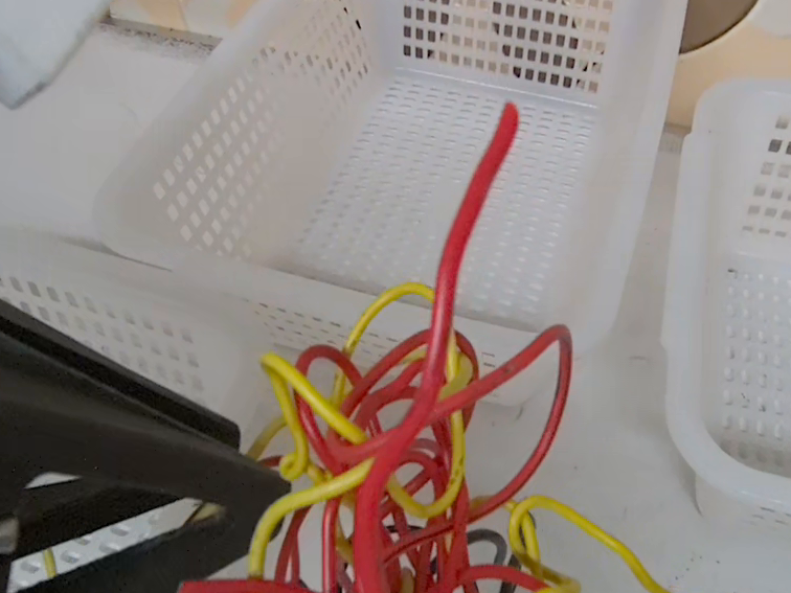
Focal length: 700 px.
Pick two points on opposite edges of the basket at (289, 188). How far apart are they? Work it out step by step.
Actual span ≈ 26.4 cm
Edge pixels: (179, 95), (645, 189)
Span in pixels = √((645 − 179)² + (189 − 95)²) = 475 px
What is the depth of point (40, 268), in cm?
32.5
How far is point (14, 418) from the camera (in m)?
0.11
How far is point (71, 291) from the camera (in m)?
0.33
